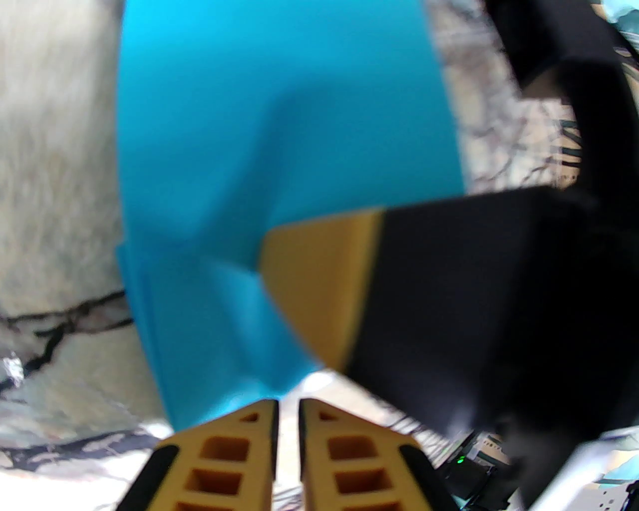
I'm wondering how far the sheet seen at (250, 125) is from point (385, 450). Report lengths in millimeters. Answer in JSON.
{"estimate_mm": 85}
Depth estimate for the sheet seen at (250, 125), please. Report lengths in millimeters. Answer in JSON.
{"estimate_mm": 84}
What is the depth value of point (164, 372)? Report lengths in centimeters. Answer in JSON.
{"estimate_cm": 8.5}
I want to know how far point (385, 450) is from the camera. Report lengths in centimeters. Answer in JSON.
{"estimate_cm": 5.9}
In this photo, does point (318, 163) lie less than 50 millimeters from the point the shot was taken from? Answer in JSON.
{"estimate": false}
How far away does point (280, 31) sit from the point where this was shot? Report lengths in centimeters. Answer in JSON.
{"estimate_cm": 8.1}
